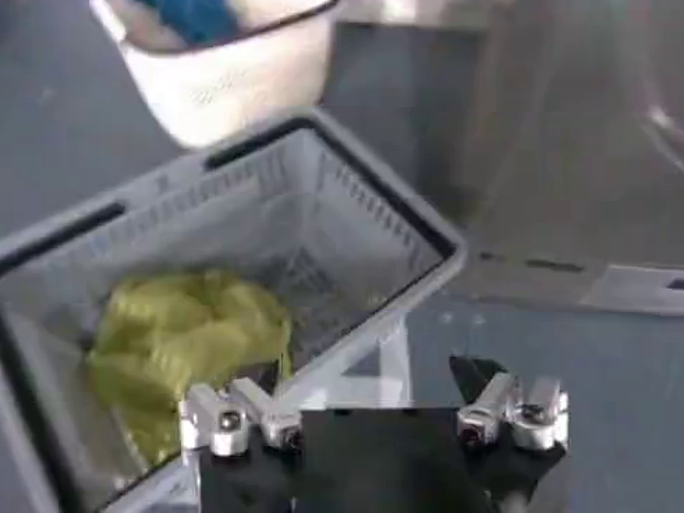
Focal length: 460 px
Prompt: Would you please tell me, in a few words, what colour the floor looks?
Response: Blue-grey

Prompt: Distance of the grey basket located at (425,251) relative to pixel (645,227)? (Unit: inches) Digits only.
Response: 12.0

Prompt: Give me the depth of the yellow-green cloth located at (188,342). (Unit: inches) Digits only.
Response: 21.2

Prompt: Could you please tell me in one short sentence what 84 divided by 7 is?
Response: 84 divided by 7 is 12.

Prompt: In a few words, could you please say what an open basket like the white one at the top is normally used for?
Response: Holding laundry or household items

Prompt: Which is at a greater distance from the camera, pixel (91,81) or the grey basket located at (425,251)?
Response: pixel (91,81)

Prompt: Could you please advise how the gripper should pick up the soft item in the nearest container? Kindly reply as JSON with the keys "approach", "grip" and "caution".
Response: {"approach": "from above, through the open top", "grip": "pinch a raised fold between the fingers", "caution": "avoid hitting the container's rim and lift slowly so the fabric does not snag"}

